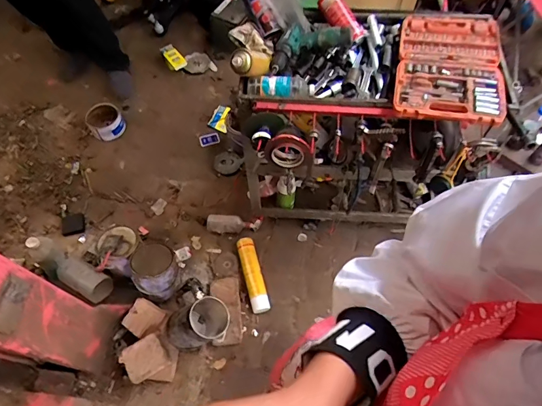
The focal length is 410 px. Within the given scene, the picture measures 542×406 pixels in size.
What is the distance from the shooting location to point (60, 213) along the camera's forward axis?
168.0cm

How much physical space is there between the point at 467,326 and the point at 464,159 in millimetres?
843

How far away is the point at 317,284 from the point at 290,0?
3.209 feet

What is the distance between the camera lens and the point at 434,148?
998 mm

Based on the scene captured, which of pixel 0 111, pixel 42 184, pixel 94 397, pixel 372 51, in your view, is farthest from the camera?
pixel 0 111

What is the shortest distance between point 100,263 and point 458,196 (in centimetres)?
135.8

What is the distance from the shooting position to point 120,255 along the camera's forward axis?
1441 millimetres

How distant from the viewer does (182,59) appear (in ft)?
6.41

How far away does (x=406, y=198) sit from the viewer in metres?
1.58

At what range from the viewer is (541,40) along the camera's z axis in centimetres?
169.9

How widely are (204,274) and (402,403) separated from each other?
4.450ft

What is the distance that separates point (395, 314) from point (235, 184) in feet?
4.67

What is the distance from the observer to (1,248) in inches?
63.41

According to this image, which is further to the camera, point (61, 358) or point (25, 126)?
point (25, 126)

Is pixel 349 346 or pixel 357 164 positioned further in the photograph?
pixel 357 164

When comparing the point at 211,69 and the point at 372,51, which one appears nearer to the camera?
the point at 372,51

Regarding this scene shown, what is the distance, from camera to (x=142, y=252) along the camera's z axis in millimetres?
1373

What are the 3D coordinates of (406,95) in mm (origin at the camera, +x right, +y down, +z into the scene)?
(325, -256, 972)

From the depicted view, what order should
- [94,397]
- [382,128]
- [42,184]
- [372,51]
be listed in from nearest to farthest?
[382,128] → [372,51] → [94,397] → [42,184]

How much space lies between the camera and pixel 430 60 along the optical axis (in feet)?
3.33

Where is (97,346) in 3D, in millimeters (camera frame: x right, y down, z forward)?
(-566, 469, 1329)

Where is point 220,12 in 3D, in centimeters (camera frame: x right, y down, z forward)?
(-22.5, -85.3, 182.6)

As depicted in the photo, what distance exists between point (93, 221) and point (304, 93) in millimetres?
1097
